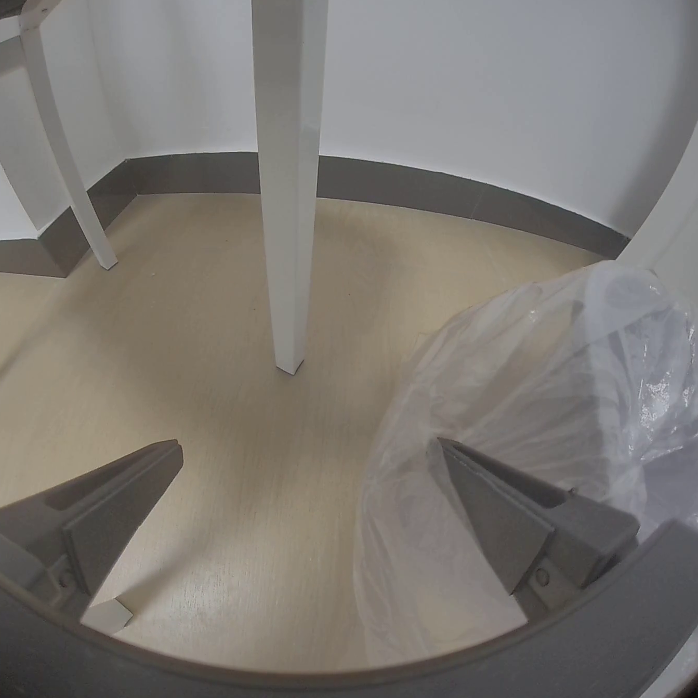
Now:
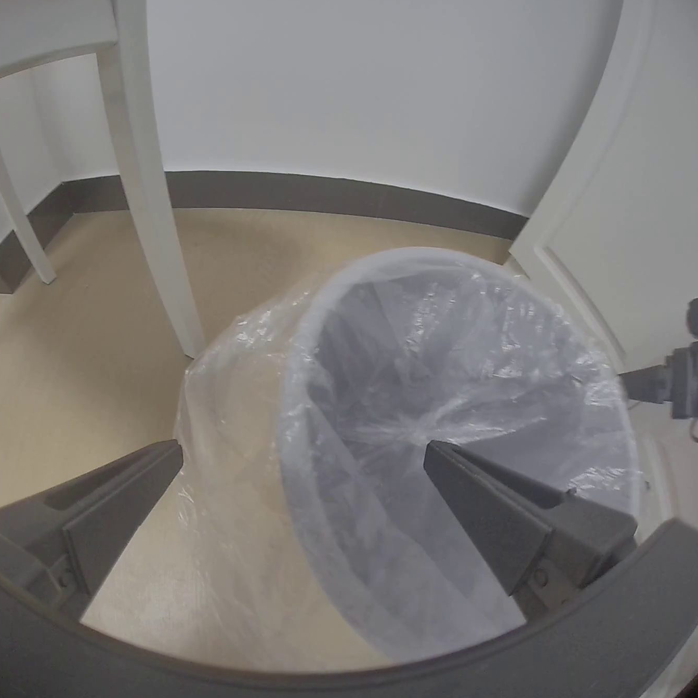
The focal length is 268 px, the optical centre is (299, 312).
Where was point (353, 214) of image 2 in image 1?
[446, 213]
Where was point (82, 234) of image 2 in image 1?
[147, 216]
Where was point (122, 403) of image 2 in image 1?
[198, 419]
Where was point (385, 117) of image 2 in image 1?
[491, 109]
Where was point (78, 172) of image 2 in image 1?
[145, 149]
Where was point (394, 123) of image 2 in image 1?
[499, 117]
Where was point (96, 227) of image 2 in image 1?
[163, 209]
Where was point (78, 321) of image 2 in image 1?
[144, 315]
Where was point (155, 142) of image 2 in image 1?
[318, 78]
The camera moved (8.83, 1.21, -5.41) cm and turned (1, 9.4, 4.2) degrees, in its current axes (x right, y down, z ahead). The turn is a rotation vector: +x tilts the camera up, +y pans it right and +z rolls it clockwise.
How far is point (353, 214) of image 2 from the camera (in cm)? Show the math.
In image 1: (446, 213)
Lens distortion: too large to triangulate
Depth ≈ 64.9 cm
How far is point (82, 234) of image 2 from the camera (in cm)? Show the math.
In image 1: (147, 216)
Lens distortion: too large to triangulate
Depth ≈ 50.2 cm
